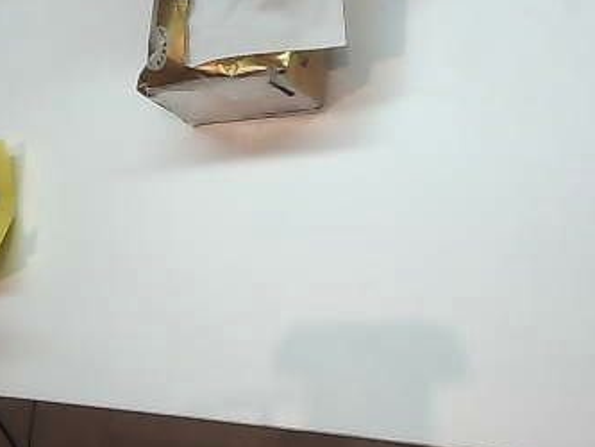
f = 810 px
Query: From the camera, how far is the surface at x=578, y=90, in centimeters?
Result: 38.1 centimetres.
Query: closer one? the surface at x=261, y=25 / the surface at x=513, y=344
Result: The surface at x=513, y=344 is closer to the camera.
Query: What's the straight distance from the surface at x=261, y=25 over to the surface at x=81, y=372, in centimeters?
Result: Roughly 25.2 centimetres.
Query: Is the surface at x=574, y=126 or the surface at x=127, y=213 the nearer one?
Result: The surface at x=574, y=126 is the nearer one.
